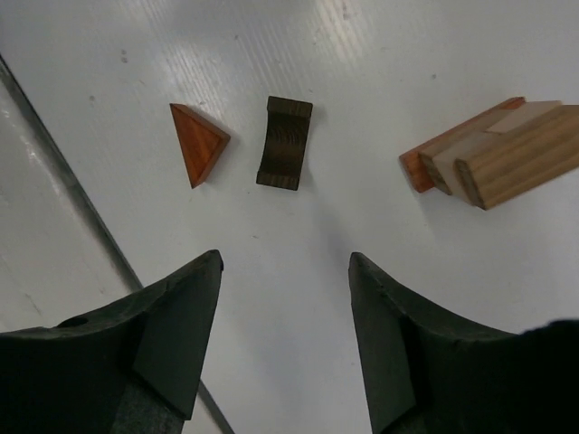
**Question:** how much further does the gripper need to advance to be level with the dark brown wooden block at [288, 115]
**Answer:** around 12.1 centimeters

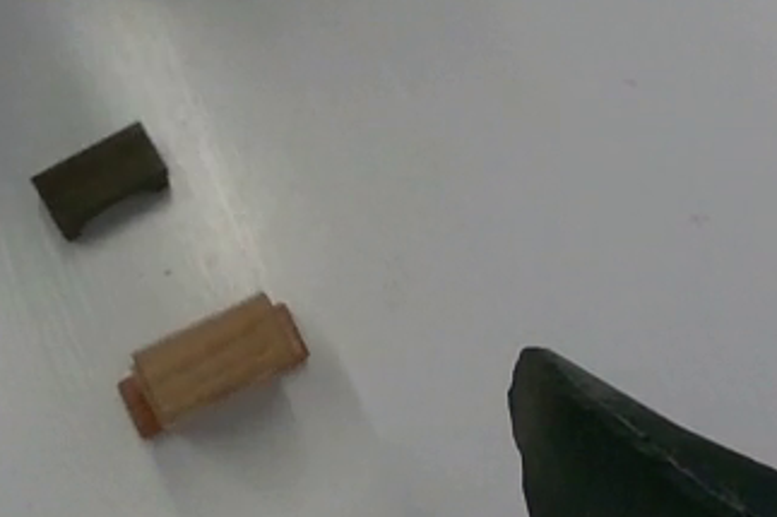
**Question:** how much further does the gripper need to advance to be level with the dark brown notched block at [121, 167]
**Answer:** around 24.3 centimeters

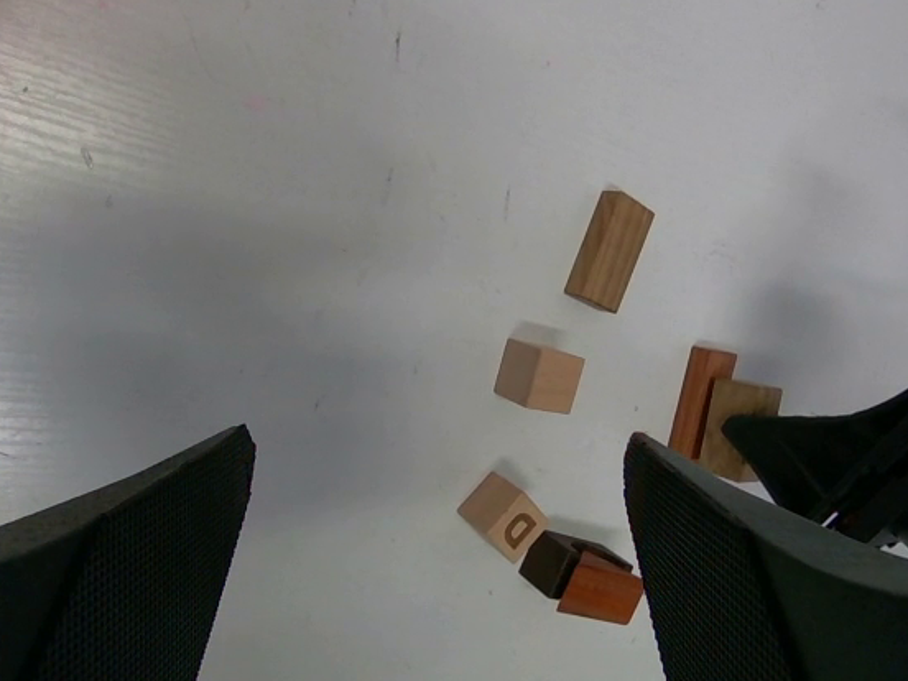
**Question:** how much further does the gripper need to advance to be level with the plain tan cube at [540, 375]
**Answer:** around 11.6 centimeters

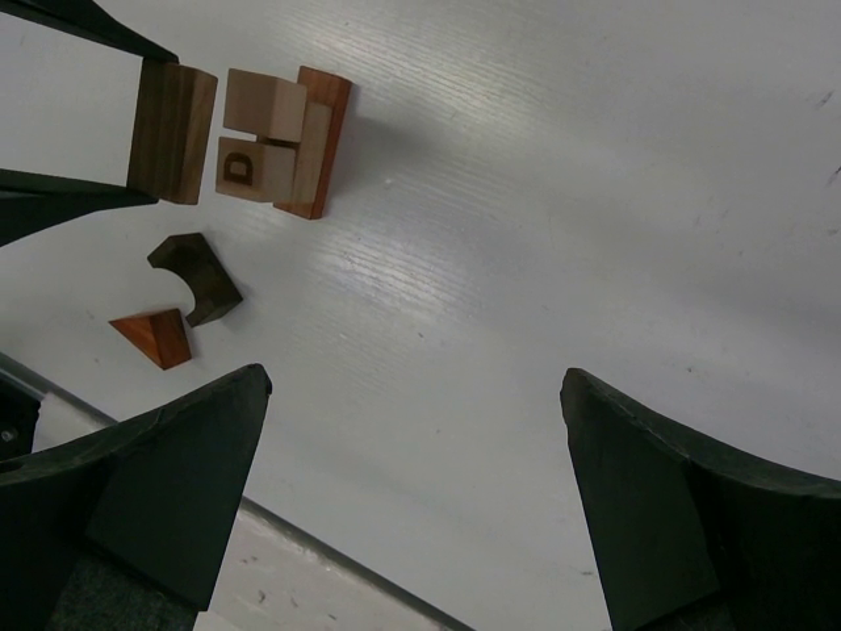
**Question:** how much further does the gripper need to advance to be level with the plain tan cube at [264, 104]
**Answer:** around 16.5 centimeters

